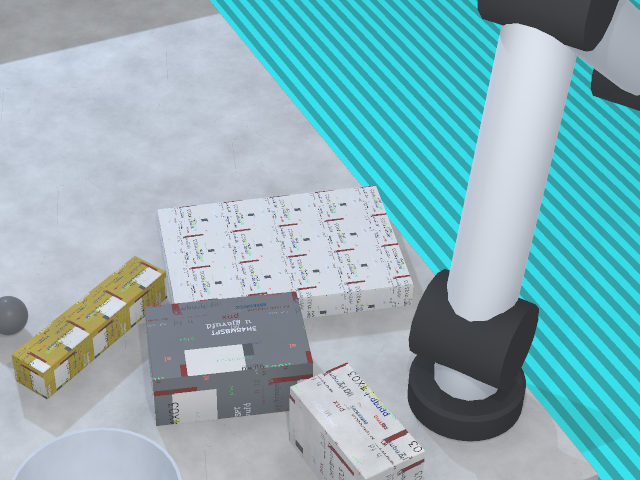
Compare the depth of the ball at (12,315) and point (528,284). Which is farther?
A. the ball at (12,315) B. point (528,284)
B

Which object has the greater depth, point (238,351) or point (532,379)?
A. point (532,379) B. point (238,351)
A

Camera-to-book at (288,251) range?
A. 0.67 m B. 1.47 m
B

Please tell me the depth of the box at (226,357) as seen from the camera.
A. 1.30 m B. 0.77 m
A

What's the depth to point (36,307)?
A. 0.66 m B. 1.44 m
B

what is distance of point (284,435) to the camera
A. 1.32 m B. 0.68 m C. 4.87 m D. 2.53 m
A

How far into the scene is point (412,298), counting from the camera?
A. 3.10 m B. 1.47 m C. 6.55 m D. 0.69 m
B

